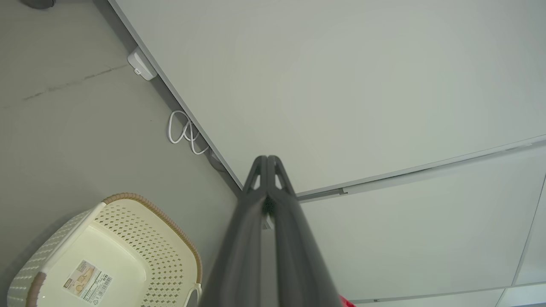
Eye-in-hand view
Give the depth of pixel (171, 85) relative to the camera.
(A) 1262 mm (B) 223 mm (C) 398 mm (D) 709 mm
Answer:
(D) 709 mm
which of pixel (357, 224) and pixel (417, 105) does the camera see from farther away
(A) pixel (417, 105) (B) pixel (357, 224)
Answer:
(B) pixel (357, 224)
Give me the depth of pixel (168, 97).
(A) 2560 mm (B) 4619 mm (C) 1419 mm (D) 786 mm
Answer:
(D) 786 mm
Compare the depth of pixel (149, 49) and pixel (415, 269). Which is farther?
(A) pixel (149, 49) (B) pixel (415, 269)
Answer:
(B) pixel (415, 269)
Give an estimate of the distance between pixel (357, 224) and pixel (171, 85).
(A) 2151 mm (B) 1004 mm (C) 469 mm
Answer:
(B) 1004 mm
